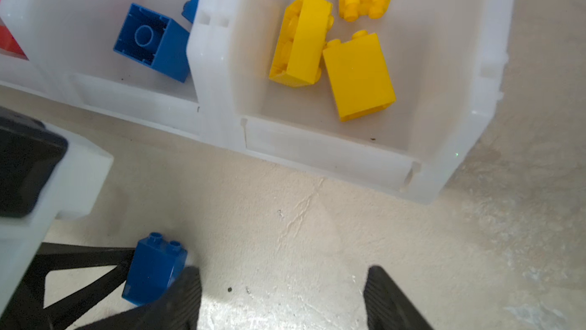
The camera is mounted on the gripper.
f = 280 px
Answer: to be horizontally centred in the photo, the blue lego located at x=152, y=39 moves right.
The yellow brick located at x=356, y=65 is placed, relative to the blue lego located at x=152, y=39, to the right in this shot.
